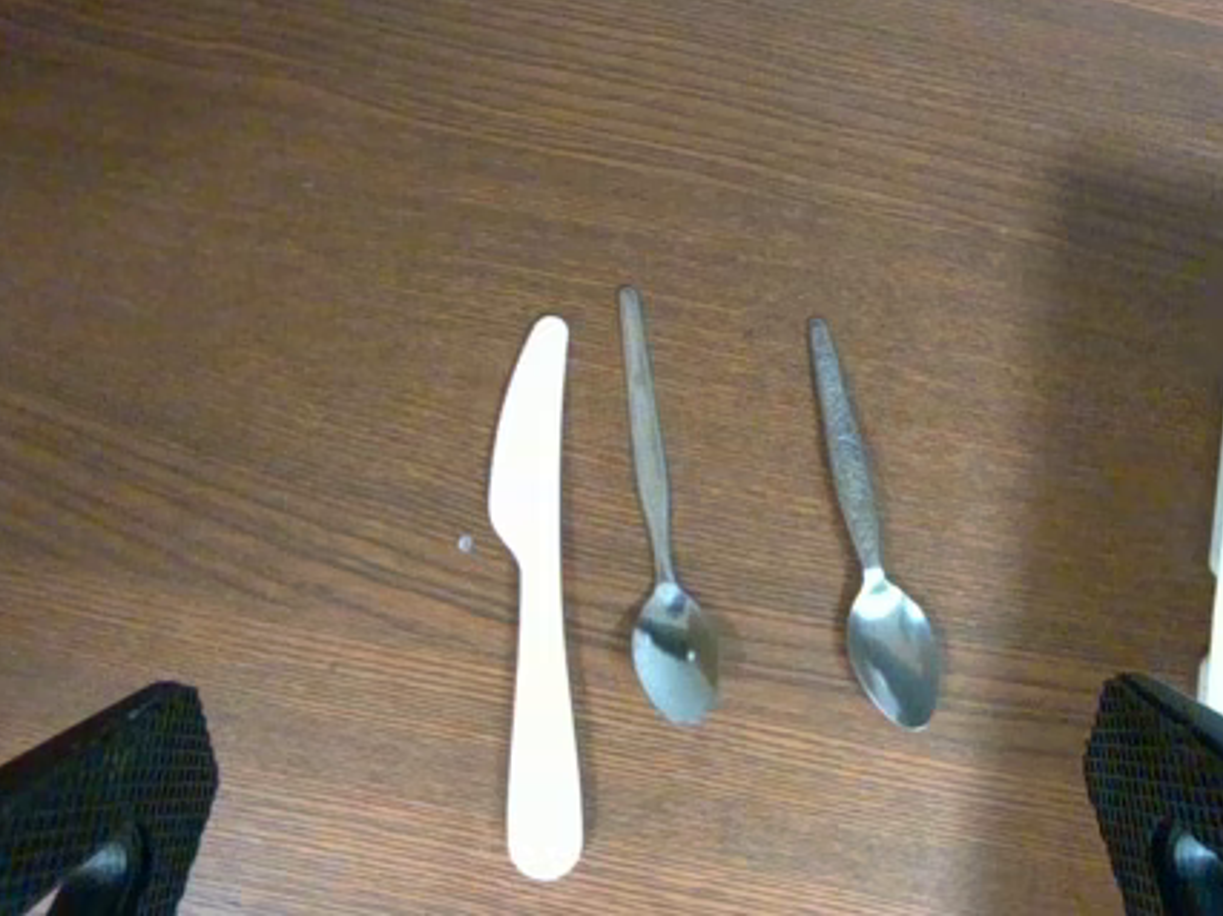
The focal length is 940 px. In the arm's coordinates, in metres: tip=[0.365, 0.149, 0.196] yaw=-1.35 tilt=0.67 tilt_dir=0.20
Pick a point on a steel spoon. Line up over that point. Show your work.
Steel spoon: at (894, 644)
Where the gripper would land: (639, 644)
Offset right in the image ≈ 0.081 m
Offset up in the image ≈ 0.000 m
Image right, in the arm's axes = (cos(yaw), sin(yaw)) = (cos(-1.35), sin(-1.35)) = (0.219, -0.976)
Image up, in the arm's axes = (-sin(yaw), cos(yaw)) = (0.976, 0.219)
Move = offset right × image right + offset up × image up = 0.081 × (0.219, -0.976) + 0.000 × (0.976, 0.219) = (0.018, -0.079) m
Goal = tip + move = (0.365, 0.149) + (0.018, -0.079) = (0.383, 0.070) m
Distance to move = √(0.018² + (-0.079)²) = 0.081 m
Lined up to begin with (within 0.02 m)? 0.081 ≥ 0.02, so no
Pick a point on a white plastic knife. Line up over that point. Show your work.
White plastic knife: at (523, 469)
Where the gripper would land: (639, 644)
Offset right in the image ≈ -0.038 m
Offset up in the image ≈ 0.055 m
Image right, in the arm's axes = (cos(yaw), sin(yaw)) = (cos(-1.35), sin(-1.35)) = (0.219, -0.976)
Image up, in the arm's axes = (-sin(yaw), cos(yaw)) = (0.976, 0.219)
Move = offset right × image right + offset up × image up = -0.038 × (0.219, -0.976) + 0.055 × (0.976, 0.219) = (0.045, 0.049) m
Goal = tip + move = (0.365, 0.149) + (0.045, 0.049) = (0.410, 0.198) m
Distance to move = √(0.045² + 0.049²) = 0.067 m
Lined up to begin with (within 0.02 m)? 0.067 ≥ 0.02, so no
